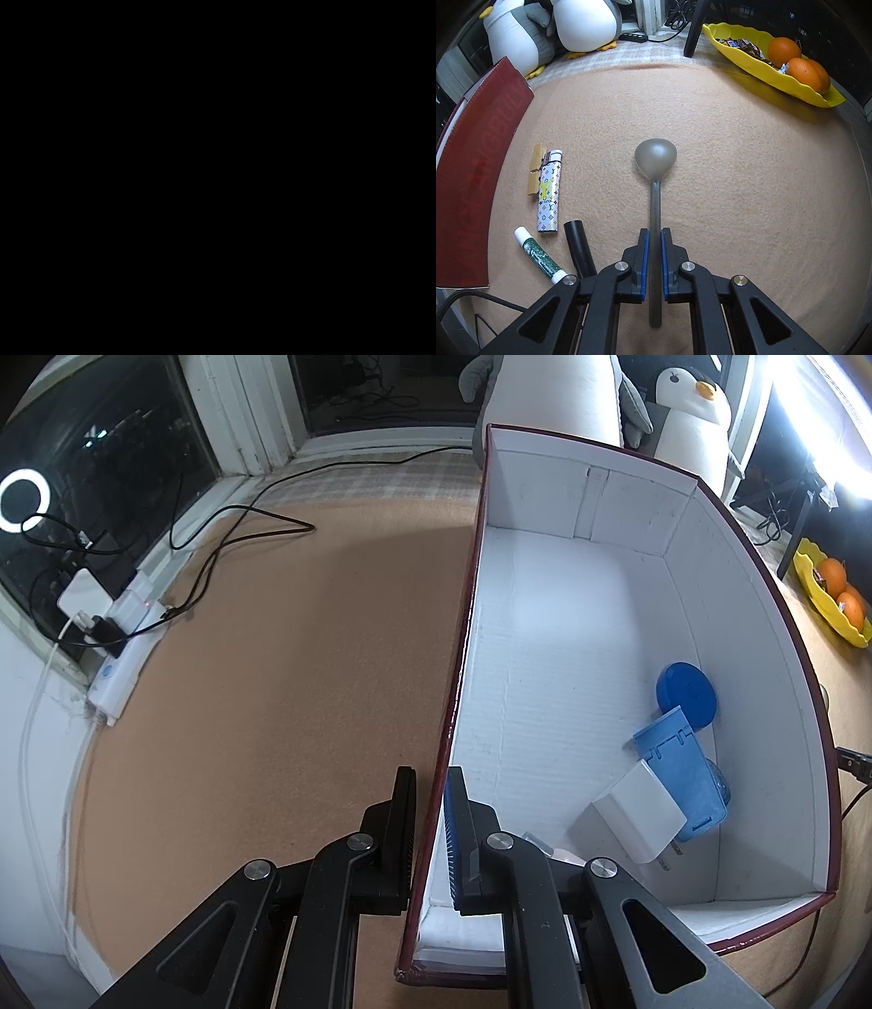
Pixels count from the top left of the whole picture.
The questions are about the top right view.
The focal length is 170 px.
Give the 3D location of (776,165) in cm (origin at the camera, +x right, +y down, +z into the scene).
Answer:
(12.6, -2.5, 13.9)

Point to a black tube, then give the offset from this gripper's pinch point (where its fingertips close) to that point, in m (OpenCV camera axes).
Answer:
(579, 250), offset (-0.058, 0.009, -0.017)

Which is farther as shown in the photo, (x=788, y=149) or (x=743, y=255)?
(x=788, y=149)

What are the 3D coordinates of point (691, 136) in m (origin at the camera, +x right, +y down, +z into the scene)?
(0.035, -0.051, 0.152)

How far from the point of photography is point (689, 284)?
7.0 cm

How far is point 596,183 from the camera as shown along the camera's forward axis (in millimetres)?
143

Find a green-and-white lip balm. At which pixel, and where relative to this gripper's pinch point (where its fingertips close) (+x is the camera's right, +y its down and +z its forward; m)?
(541,255), offset (-0.100, 0.021, -0.016)

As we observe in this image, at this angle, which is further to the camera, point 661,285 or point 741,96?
point 741,96

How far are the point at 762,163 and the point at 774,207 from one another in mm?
44

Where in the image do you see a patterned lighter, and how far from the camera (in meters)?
(549,188), 0.134 meters

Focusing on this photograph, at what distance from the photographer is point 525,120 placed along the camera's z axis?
182mm

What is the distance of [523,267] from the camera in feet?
0.396

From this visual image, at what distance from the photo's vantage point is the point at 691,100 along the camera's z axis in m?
0.168

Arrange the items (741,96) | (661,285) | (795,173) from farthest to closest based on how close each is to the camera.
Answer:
(741,96) → (795,173) → (661,285)

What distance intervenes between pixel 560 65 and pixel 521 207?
0.287 meters

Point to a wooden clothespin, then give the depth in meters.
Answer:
(535, 171), 0.141 meters

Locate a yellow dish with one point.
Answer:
[778,74]

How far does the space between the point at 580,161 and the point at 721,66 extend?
242 millimetres

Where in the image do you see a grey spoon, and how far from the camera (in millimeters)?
[655, 163], 134 millimeters

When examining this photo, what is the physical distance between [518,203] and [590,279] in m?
0.144

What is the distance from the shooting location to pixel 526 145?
0.166 m

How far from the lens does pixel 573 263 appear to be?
11.2 cm

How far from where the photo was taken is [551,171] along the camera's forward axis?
0.140 meters
